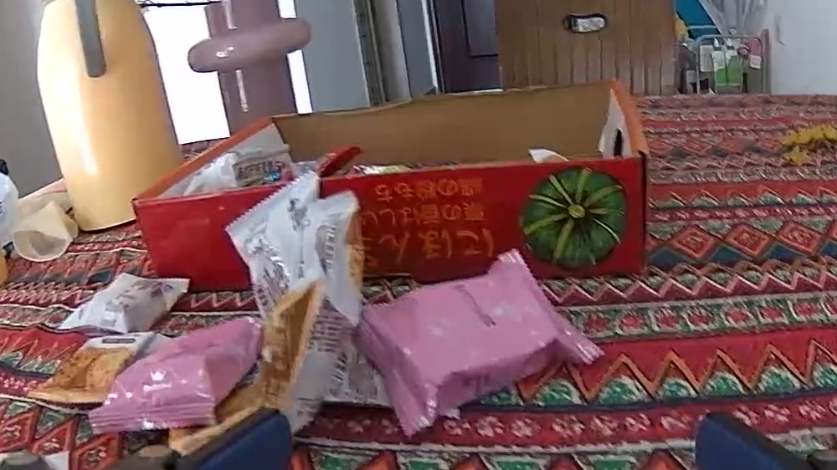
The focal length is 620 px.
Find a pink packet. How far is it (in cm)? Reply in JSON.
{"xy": [449, 343], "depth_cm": 25.6}
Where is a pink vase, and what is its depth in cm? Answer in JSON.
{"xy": [249, 41], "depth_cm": 61.4}
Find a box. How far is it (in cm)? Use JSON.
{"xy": [473, 196], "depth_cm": 33.0}
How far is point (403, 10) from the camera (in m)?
4.058
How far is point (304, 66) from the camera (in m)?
2.842
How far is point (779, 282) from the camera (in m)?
0.316
